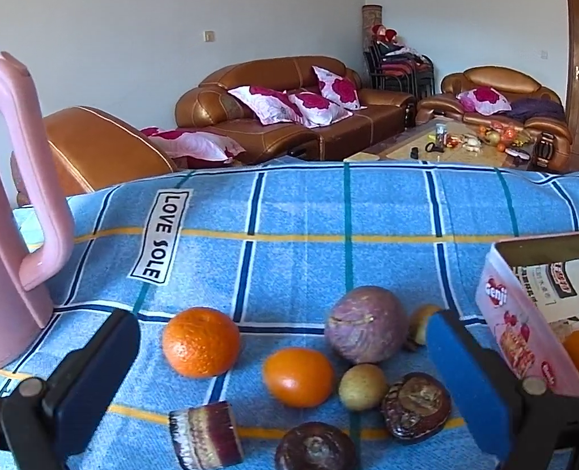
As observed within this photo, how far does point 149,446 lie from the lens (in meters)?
0.149

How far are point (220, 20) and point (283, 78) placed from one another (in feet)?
2.326

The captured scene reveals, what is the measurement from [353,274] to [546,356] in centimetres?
15.2

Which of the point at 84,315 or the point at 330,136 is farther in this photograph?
the point at 330,136

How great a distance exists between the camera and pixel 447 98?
2930 millimetres

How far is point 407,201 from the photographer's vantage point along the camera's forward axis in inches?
11.28

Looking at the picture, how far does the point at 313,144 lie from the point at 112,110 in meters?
1.306

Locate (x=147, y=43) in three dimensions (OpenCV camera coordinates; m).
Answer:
(-0.953, -1.277, 1.929)

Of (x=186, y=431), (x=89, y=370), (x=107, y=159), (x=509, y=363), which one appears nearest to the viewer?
(x=89, y=370)

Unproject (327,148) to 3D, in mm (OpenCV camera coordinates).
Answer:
(242, -544, 2127)

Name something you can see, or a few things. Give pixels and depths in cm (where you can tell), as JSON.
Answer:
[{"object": "little brownish fruit", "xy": [421, 325]}, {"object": "blue checked tablecloth", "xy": [291, 223], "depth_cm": 28.6}, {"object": "small yellow-green fruit", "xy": [361, 385], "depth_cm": 16.4}, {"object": "larger orange", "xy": [200, 349], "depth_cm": 18.0}, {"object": "smaller orange", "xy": [298, 377], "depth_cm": 16.8}, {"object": "round purple passion fruit", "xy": [366, 324], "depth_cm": 17.4}]

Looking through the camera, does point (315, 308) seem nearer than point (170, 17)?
Yes

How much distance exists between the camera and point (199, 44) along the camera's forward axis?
7.333 feet

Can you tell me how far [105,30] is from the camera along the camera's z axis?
1.668 metres

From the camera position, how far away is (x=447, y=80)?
10.613 ft

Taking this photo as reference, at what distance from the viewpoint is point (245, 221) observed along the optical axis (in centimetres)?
28.8

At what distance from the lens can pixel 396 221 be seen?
0.281 metres

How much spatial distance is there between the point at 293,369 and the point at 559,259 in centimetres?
24.4
